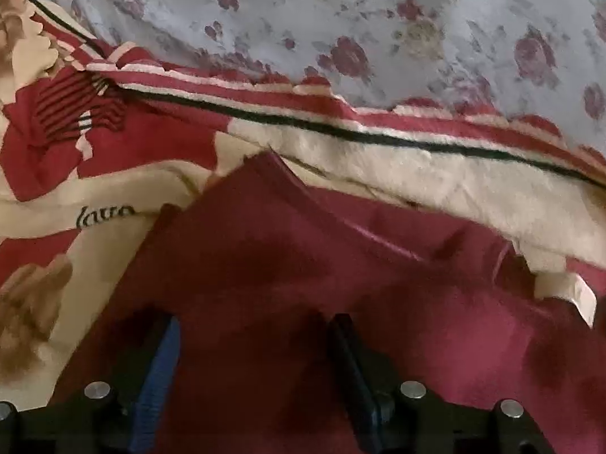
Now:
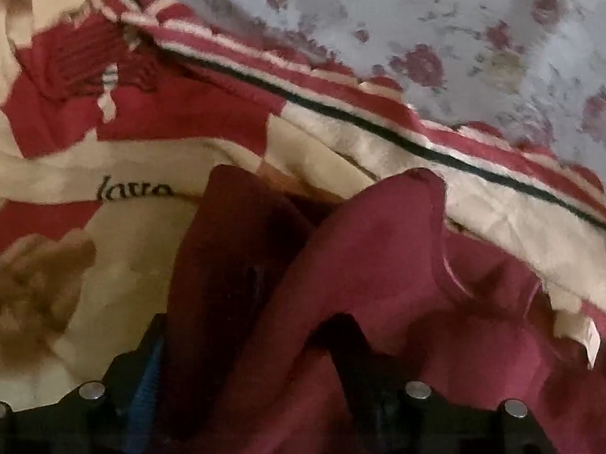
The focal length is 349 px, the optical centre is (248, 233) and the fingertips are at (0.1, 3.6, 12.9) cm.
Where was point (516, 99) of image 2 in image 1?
[442, 64]
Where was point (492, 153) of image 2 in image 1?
[432, 124]
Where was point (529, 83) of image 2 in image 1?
[451, 44]
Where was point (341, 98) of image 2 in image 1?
[280, 105]
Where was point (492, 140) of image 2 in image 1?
[430, 112]
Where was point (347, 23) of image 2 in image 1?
[274, 35]
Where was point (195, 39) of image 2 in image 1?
[151, 76]
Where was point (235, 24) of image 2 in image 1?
[183, 58]
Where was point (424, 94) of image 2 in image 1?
[355, 84]
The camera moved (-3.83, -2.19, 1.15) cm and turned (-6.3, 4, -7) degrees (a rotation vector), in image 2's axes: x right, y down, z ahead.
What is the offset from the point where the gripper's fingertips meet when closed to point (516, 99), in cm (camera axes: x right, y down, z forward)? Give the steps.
Match in image 1: (442, 64)
Lens distortion: too large to triangulate
Estimated depth ≈ 13.6 cm
Right of the camera ≈ 14.5 cm
Down from the camera ≈ -7.3 cm
From the fingertips = (right, down, depth) - fingertips = (14.5, -7.3, 13.6) - (0.1, 3.6, 12.9) = (14.4, -10.9, 0.7) cm
If I closed now, would that point be between the fingertips? no
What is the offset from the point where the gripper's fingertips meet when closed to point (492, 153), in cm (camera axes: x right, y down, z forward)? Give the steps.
Match in image 1: (432, 124)
Lens distortion: too large to triangulate
Estimated depth ≈ 15.7 cm
Right of the camera ≈ 13.7 cm
Down from the camera ≈ -4.5 cm
From the fingertips = (right, down, depth) - fingertips = (13.7, -4.5, 15.7) - (0.1, 3.6, 12.9) = (13.6, -8.1, 2.8) cm
If I closed now, would that point be between the fingertips? no
